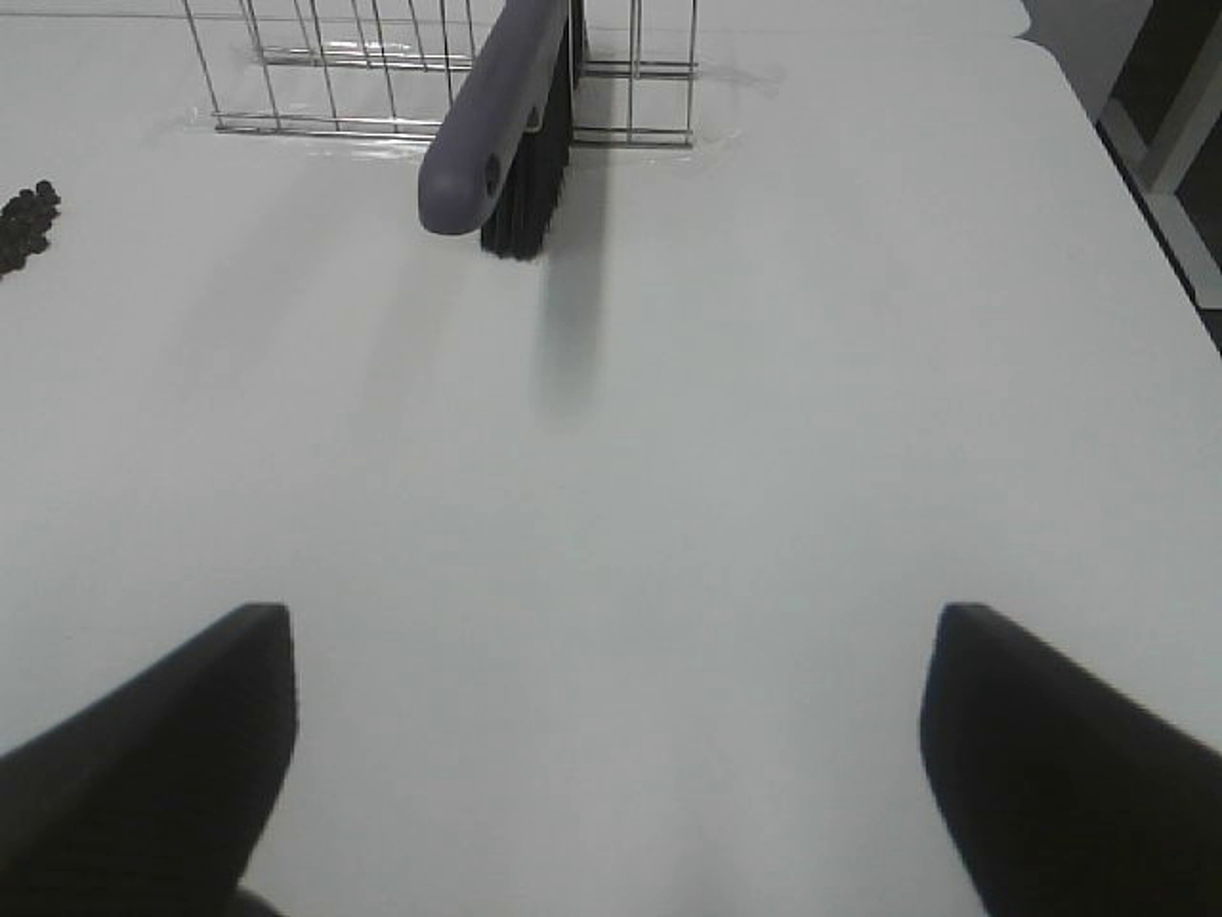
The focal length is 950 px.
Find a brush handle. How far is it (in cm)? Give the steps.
Position in the image: (503, 96)
Endpoints: (459, 95), (526, 130)
Span in the image = √((526 - 459)² + (130 - 95)²) = 76 px
Real span ≈ 3.3 cm
Depth = focal length × real span / span in the image = 950 × 3.3 / 76 = 41.2 cm
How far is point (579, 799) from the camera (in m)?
0.33
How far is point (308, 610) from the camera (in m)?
0.38
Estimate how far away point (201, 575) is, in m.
0.39
